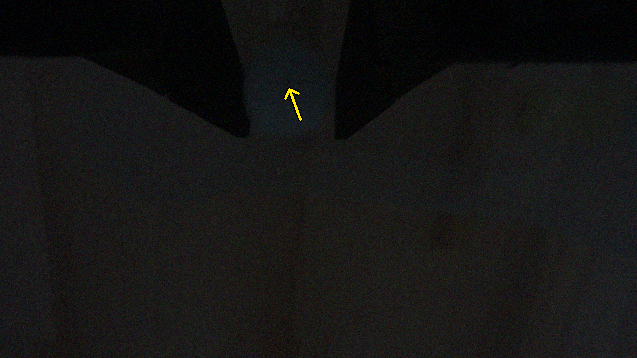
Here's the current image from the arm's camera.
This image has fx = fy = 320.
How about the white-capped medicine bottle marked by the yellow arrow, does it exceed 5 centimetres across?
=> no
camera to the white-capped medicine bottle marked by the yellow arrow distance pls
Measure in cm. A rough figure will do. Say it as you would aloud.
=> nine centimetres
